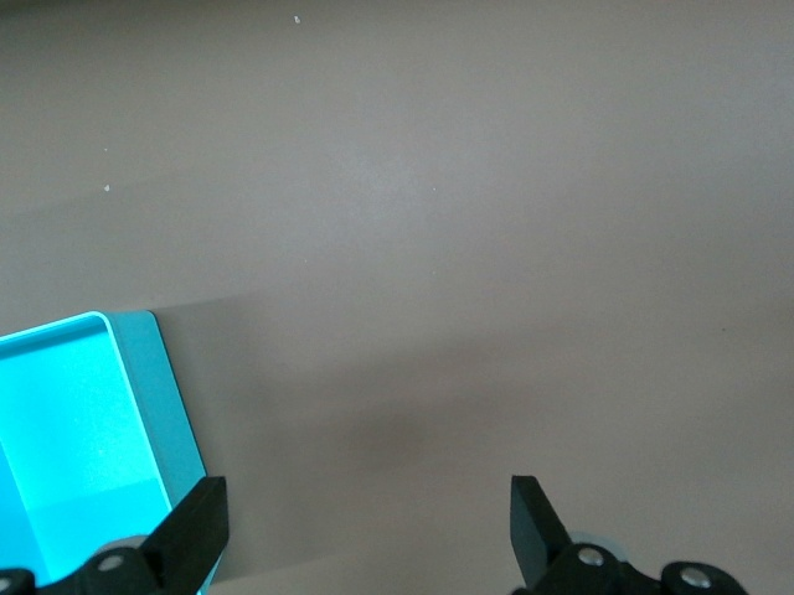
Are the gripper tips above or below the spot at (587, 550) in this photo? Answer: above
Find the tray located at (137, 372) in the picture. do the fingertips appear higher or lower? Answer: lower
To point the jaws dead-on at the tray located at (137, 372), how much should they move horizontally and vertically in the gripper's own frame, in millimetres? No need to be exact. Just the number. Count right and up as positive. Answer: -254, -35
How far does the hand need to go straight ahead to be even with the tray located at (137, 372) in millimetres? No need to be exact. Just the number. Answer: 312
